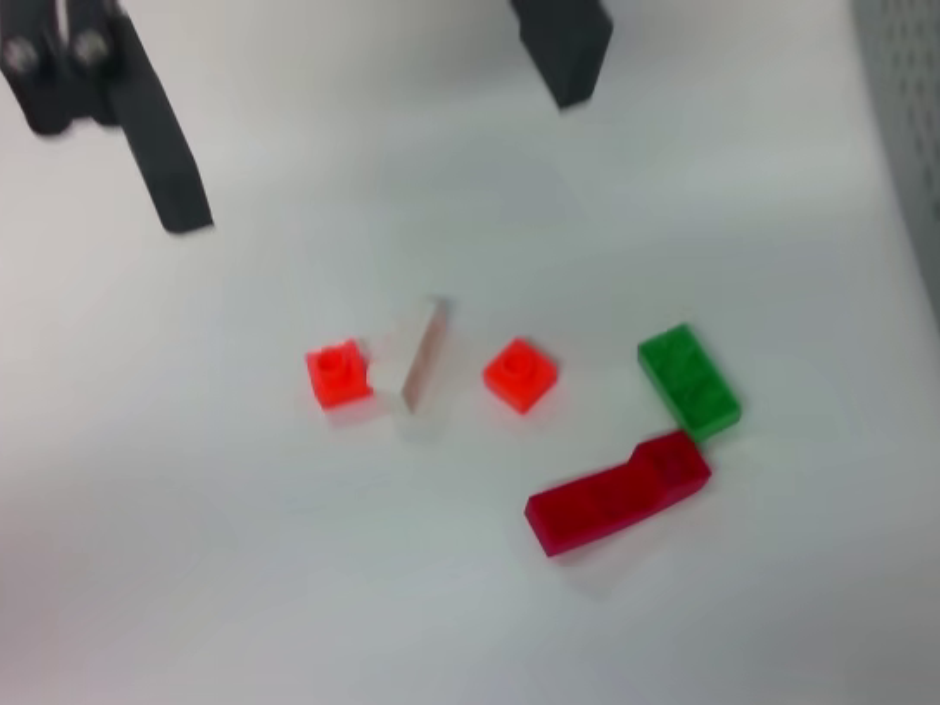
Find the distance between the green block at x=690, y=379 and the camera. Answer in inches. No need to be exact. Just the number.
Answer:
11
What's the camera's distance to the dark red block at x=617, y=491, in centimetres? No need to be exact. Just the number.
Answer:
28
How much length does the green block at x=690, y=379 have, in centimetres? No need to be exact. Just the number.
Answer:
3
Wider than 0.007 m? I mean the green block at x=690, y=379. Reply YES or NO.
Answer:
YES
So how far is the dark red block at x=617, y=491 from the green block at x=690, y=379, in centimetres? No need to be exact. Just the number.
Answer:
4
